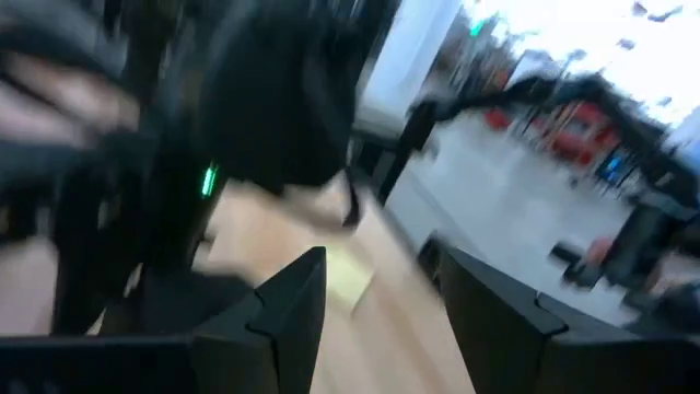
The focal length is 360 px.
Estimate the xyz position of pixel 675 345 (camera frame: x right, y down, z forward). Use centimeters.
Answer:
(3.4, 1.5, 3.7)

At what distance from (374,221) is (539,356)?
18.53 inches

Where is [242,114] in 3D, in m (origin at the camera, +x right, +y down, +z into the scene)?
(-0.040, -0.031, 0.126)

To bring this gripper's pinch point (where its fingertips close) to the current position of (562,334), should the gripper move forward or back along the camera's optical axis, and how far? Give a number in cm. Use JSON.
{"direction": "back", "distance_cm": 5.2}

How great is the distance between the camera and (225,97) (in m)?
0.123

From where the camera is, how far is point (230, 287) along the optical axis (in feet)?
0.570

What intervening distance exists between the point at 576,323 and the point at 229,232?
380 millimetres

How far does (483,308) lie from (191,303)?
12.9 cm

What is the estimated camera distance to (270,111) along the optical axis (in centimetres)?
12.8

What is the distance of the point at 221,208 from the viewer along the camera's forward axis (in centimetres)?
42.7

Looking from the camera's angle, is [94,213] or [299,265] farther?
[94,213]

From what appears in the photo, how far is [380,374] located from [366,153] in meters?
0.567

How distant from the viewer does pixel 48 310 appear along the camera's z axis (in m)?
0.261

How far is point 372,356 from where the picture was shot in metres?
0.330

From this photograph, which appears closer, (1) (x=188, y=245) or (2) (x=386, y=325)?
(1) (x=188, y=245)

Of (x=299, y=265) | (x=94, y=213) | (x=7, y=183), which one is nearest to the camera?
(x=299, y=265)

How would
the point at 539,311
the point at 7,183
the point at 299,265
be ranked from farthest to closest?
1. the point at 7,183
2. the point at 299,265
3. the point at 539,311

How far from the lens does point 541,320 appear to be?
63 millimetres

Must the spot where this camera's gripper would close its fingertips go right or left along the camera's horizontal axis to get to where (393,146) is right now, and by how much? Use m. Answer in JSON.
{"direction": "right", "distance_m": 0.084}

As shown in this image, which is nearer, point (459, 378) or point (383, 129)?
point (459, 378)

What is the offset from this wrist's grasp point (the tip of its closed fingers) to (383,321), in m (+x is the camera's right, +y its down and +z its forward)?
(0.021, 0.107, 0.260)

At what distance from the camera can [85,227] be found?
0.480 ft

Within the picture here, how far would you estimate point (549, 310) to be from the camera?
0.066 meters

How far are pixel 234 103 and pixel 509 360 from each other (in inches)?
4.41

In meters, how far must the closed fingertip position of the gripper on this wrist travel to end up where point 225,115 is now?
0.076

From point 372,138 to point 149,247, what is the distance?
672 mm

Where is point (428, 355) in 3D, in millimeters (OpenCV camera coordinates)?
(76, 156, 356)
